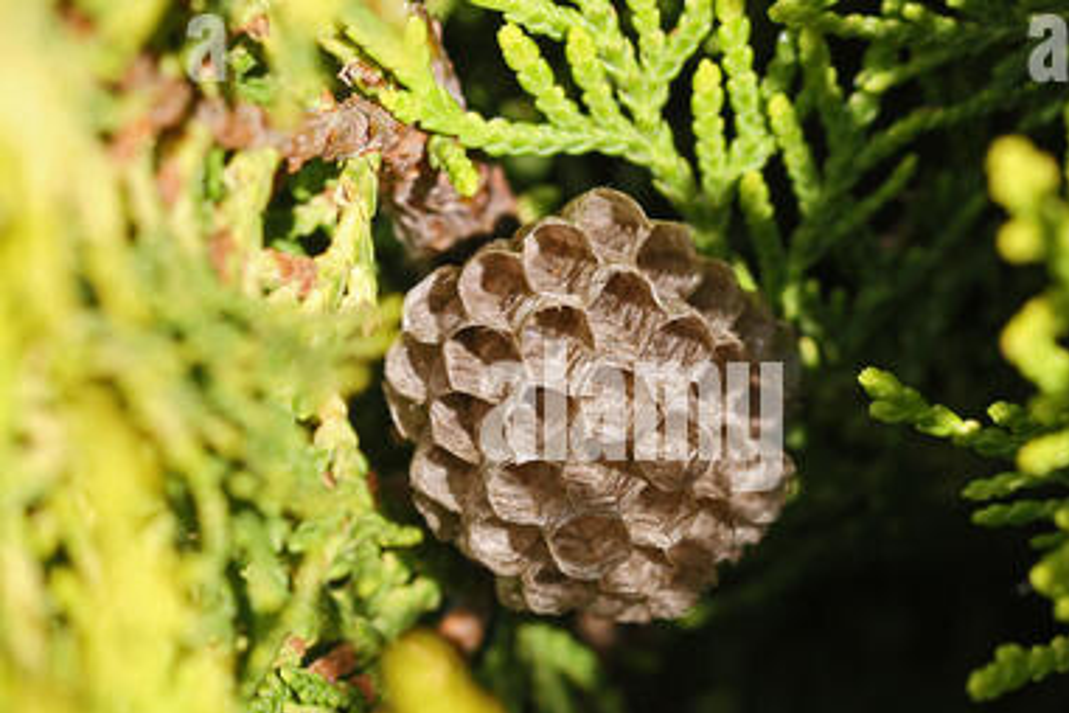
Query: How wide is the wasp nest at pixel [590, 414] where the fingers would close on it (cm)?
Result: 3.2 cm.
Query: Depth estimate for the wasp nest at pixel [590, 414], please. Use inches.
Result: 5.2 in.
